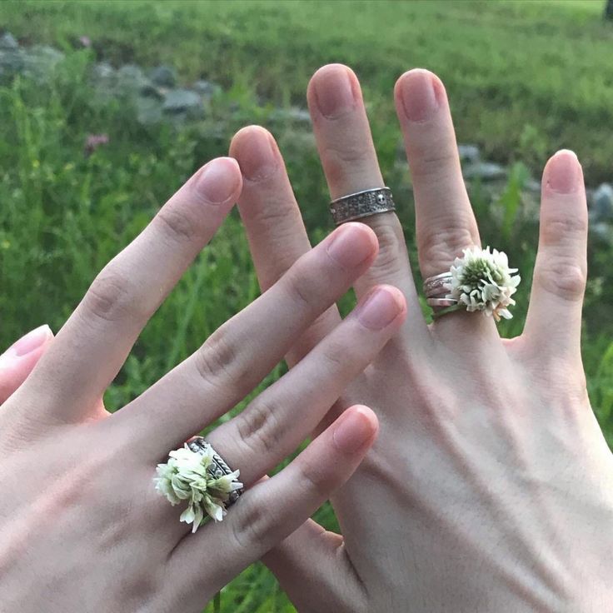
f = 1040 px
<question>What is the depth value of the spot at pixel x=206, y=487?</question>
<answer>About 26.8 cm.</answer>
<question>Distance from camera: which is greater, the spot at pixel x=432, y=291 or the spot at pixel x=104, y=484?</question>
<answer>The spot at pixel x=432, y=291.</answer>
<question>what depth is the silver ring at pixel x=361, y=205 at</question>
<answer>About 31.2 cm.</answer>
